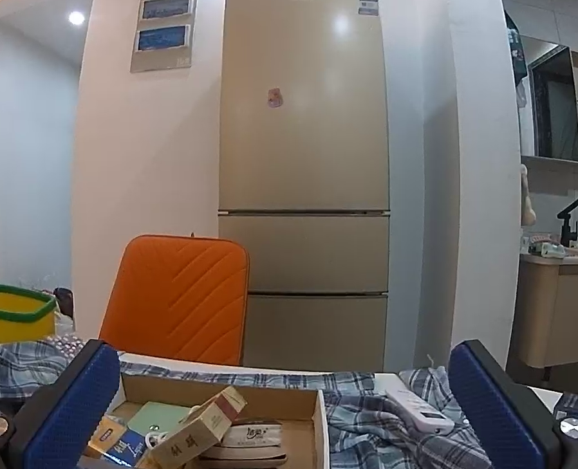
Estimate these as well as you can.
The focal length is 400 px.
Need to know the nearer one: point (49, 222) or point (139, 17). Answer in a sentence.
It looks like point (139, 17) is nearer.
Need to know the nearer one: point (120, 221) or point (341, 54). Answer in a sentence.
It looks like point (341, 54) is nearer.
How far away does point (297, 322) sit from the point where this was shot (centimetres)? Tell me briefly.
About 119.8 cm from the camera.
What's the camera's distance to point (308, 73) (centimetres)? Tell me briefly.
116.0 cm.
